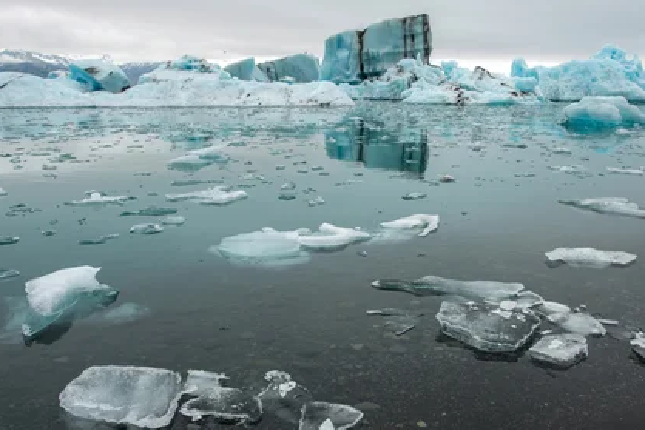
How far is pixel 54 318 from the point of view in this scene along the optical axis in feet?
9.74

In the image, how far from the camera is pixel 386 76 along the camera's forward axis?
136 feet

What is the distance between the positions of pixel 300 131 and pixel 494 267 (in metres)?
12.5

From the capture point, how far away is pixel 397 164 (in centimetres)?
862

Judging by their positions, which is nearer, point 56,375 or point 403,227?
point 56,375

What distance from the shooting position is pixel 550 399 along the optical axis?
6.75ft

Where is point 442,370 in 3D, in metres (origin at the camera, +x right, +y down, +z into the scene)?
(0.58, 0.75, 2.32)

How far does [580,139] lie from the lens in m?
13.1

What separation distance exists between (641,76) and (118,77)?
39623 millimetres

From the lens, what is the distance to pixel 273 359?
8.02 feet

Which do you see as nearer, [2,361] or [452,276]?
[2,361]

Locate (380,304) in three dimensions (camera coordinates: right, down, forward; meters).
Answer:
(0.36, 0.55, 3.02)

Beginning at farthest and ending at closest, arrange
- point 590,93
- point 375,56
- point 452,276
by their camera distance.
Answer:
point 375,56, point 590,93, point 452,276

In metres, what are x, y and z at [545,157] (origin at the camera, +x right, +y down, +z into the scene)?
(4.30, -1.10, 9.19)

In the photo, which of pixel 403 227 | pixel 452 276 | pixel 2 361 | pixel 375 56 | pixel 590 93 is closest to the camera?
pixel 2 361

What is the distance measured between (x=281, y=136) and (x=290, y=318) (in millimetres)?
11559

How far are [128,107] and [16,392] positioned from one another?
32.6 meters

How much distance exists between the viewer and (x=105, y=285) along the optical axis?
334 centimetres

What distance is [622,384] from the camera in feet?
7.03

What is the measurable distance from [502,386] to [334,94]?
3212cm

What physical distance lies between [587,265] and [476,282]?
1.03 meters

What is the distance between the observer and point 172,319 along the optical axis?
289cm

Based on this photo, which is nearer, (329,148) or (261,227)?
(261,227)
